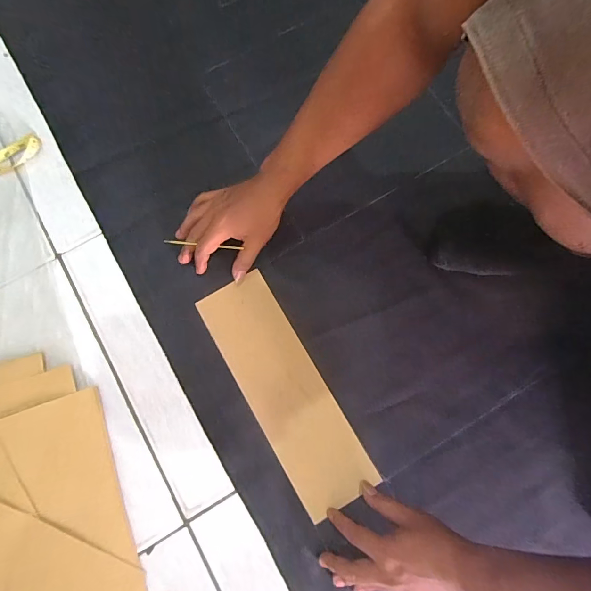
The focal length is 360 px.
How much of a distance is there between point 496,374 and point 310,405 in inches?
9.75

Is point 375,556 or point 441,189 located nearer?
point 375,556

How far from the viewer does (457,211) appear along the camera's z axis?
0.503 m

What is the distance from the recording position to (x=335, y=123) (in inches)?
14.47

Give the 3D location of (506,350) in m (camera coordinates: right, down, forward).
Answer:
(0.279, 0.073, 0.478)

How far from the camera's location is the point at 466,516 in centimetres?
43.5

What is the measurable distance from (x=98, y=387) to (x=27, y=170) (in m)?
0.339

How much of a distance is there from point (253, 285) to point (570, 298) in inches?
16.06

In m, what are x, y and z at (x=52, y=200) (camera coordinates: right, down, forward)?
(-0.354, -0.138, 0.527)

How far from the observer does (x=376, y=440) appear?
0.459m

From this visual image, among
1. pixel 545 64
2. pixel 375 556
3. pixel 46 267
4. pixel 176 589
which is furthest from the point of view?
pixel 46 267

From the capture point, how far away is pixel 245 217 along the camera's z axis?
0.452m

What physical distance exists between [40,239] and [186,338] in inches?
10.24

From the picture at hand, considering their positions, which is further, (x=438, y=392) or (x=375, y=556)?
(x=438, y=392)

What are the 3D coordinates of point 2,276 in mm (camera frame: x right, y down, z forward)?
(-410, -27, 506)

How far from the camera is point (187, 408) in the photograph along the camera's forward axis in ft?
1.540

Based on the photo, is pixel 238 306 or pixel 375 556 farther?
pixel 238 306

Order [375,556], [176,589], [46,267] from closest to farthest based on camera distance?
[375,556] → [176,589] → [46,267]

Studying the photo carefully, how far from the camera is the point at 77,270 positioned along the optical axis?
1.673 ft

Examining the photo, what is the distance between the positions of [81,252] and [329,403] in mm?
401

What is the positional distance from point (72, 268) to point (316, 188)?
0.365 metres

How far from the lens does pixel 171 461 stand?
0.457 meters

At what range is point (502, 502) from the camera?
0.438 m
